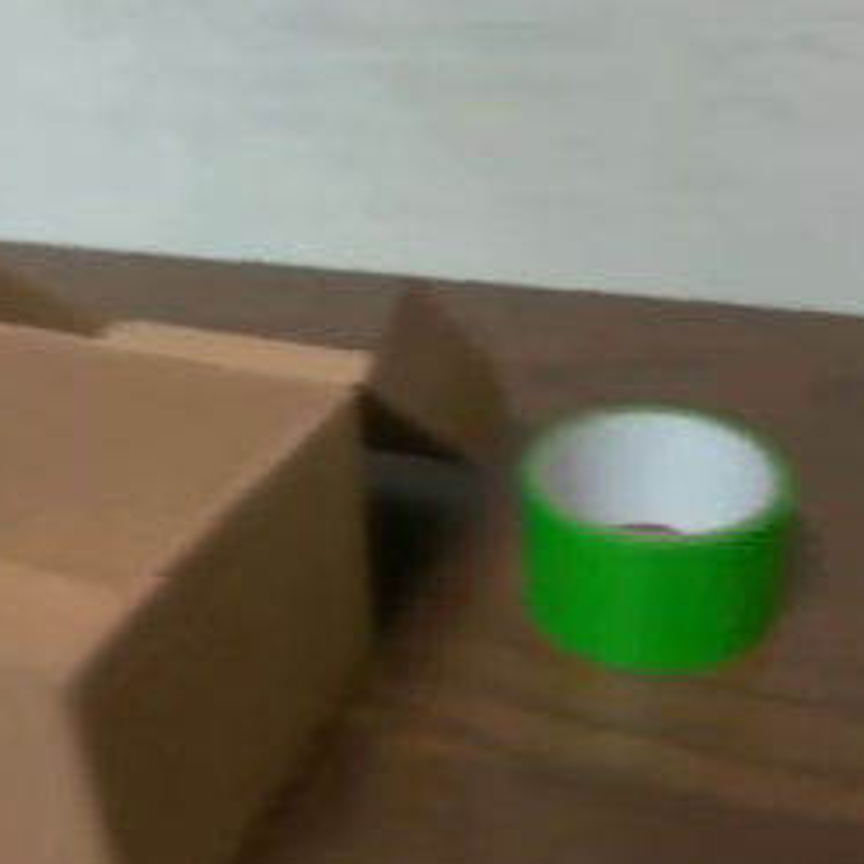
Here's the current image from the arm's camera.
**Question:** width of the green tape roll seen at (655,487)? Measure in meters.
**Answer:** My estimate is 0.081 meters.

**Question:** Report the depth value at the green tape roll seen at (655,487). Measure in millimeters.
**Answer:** It's about 419 millimeters away.

